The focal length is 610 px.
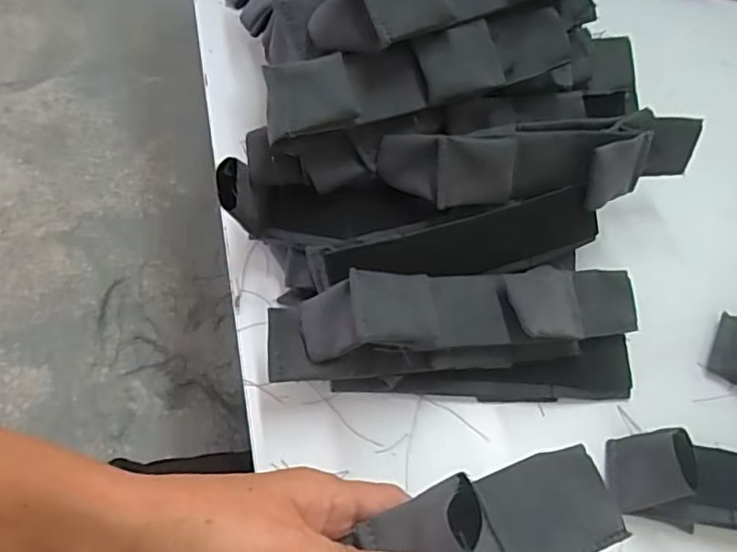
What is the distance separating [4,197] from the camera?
4.914 feet

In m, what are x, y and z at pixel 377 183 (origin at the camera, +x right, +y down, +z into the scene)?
(0.006, -0.062, 0.406)

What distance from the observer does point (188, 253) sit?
53.55 inches

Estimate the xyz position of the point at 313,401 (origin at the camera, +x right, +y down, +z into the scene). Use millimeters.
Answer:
(-36, 82, 404)

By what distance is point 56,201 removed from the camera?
1.473 m

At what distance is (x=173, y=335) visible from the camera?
1.278m

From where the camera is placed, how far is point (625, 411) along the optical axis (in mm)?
403

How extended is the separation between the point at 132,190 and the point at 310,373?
1.272 meters

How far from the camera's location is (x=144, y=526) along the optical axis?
0.707 feet

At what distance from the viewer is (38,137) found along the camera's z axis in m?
1.585

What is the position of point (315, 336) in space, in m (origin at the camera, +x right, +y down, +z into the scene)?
(-0.032, 0.036, 0.370)

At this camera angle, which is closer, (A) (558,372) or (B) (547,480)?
(B) (547,480)

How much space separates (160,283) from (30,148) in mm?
584

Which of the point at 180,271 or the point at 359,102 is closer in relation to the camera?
the point at 359,102

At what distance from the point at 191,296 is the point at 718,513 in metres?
1.127

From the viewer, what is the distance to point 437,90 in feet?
1.237

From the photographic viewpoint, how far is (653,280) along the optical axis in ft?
1.431

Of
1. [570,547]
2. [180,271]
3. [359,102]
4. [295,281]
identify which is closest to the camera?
[570,547]

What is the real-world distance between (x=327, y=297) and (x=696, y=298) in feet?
0.871

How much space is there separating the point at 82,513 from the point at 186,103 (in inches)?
59.00

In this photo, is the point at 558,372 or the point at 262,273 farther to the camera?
the point at 262,273

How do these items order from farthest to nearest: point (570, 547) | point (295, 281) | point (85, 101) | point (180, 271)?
1. point (85, 101)
2. point (180, 271)
3. point (295, 281)
4. point (570, 547)

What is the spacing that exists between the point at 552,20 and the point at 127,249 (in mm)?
1206
